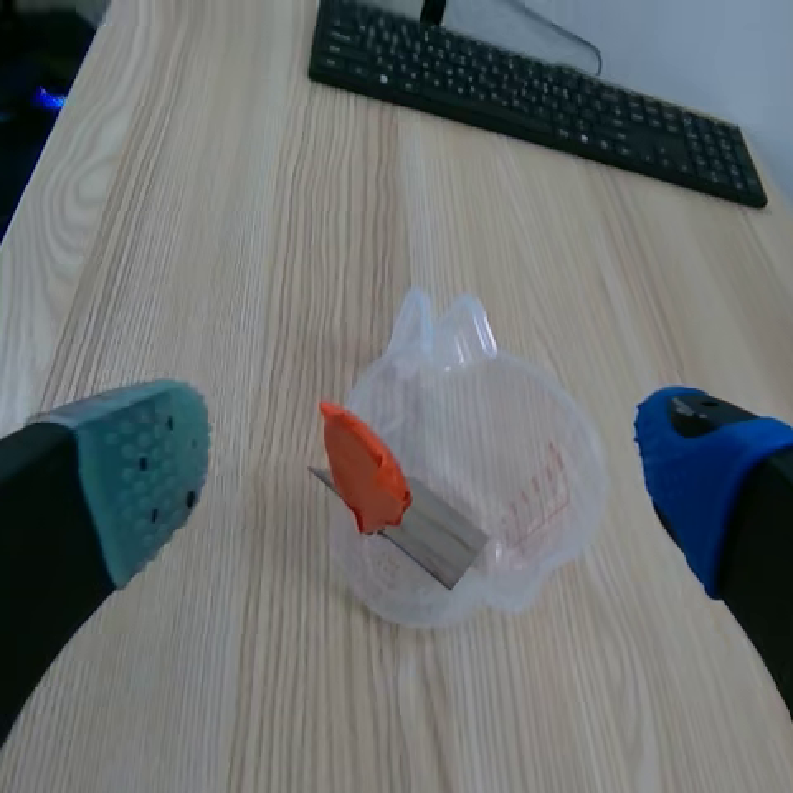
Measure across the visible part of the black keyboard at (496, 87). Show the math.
Actual size ≈ 40.9 cm
Opposite edges: (314, 35), (753, 161)
Size in pixels = sqrt((753 - 314)^2 + (161 - 35)^2) = 457 px
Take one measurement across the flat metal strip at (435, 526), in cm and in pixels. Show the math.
Actual size ≈ 2.9 cm
Opposite edges: (411, 557), (451, 507)
Size in pixels = sqrt((451 - 411)^2 + (557 - 507)^2) = 64 px
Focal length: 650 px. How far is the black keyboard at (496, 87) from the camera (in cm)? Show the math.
Depth = focal length * actual size / size in pixels = 650 * 40.9 / 457 = 58.2 cm
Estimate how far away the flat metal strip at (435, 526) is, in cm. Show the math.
Depth = focal length * actual size / size in pixels = 650 * 2.9 / 64 = 29.5 cm
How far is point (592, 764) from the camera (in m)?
0.253
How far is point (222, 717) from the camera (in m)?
0.221
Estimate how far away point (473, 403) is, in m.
0.261
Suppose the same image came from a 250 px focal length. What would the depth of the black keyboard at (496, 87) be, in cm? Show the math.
Depth = focal length * actual size / size in pixels = 250 * 40.9 / 457 = 22.4 cm
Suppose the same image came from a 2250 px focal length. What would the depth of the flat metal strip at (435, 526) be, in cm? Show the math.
Depth = focal length * actual size / size in pixels = 2250 * 2.9 / 64 = 102.0 cm
